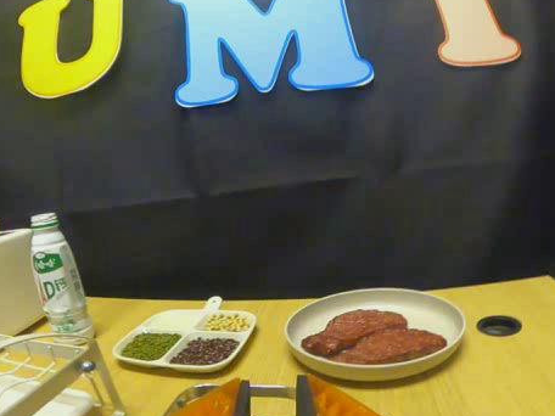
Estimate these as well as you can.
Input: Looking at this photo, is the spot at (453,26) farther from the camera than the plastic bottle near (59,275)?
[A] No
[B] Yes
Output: B
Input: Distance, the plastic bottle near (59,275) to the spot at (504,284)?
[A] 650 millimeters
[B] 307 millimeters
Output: A
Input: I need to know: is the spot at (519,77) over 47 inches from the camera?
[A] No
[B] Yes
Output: A
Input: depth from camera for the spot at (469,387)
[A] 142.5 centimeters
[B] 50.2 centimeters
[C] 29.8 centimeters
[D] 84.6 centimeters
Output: C
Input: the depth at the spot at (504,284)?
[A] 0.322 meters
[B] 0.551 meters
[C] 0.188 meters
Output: B
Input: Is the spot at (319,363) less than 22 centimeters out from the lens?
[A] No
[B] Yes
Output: A
